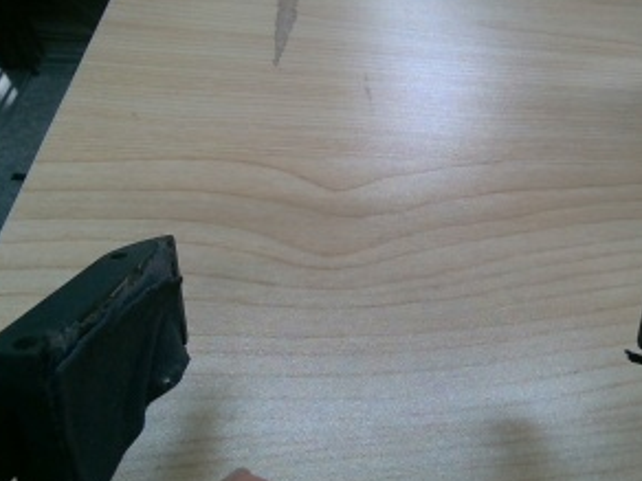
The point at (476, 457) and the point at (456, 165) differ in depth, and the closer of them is the point at (476, 457).
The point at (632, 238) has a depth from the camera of 5.7 inches.
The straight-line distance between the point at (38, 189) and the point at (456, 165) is 5.1 inches.
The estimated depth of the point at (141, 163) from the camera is 6.0 inches.
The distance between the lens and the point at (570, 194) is 6.1 inches.
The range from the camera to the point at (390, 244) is 5.5 inches.
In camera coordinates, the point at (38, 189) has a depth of 5.7 inches.
